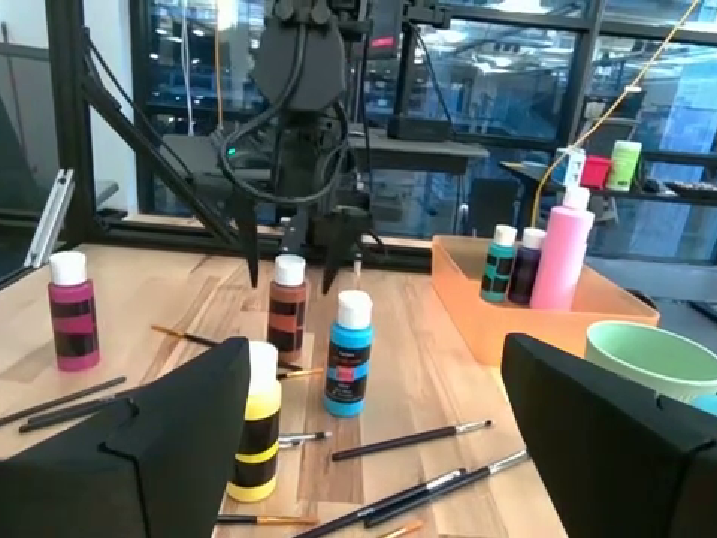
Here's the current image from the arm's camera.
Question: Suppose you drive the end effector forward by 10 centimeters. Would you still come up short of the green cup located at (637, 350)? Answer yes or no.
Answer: yes

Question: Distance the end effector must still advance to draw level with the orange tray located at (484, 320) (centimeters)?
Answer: 32.8 centimeters

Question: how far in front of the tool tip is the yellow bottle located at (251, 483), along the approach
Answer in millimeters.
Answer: 136 millimeters

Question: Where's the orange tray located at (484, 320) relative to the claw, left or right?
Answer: right

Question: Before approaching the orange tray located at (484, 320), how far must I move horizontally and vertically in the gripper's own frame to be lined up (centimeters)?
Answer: 13.1 centimeters to the right and 15.8 centimeters down

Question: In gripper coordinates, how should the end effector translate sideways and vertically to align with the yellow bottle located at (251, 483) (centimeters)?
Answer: 6.5 centimeters to the left and 17.3 centimeters down

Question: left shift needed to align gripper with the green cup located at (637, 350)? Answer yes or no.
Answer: no

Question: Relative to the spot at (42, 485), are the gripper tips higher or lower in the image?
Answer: higher

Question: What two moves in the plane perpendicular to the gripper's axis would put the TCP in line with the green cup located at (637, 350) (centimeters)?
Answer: 20.7 centimeters to the right and 12.4 centimeters down

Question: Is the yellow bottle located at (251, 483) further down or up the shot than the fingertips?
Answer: down

